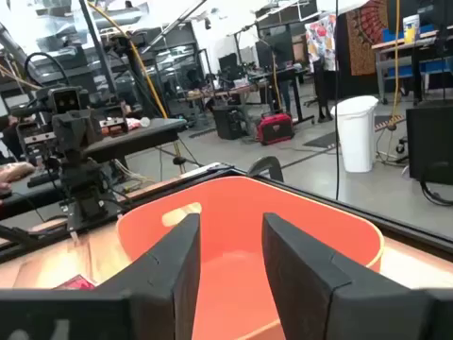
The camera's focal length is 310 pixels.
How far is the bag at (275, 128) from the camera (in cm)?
438.4
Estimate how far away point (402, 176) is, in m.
2.38
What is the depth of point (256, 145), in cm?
417.3
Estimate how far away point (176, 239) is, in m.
0.08
